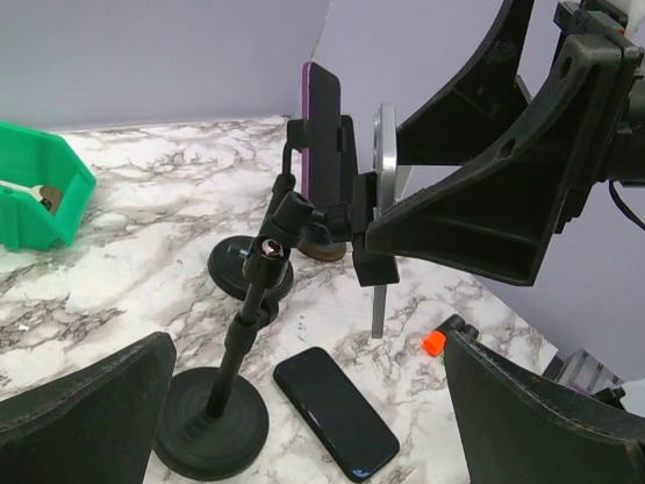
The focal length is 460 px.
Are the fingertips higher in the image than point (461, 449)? Yes
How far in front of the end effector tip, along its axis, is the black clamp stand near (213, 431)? 81 mm
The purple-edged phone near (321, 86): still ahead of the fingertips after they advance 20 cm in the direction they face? Yes
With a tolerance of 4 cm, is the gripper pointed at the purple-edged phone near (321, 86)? No
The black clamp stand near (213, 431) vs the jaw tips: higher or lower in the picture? Lower
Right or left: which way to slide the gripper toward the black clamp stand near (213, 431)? Left
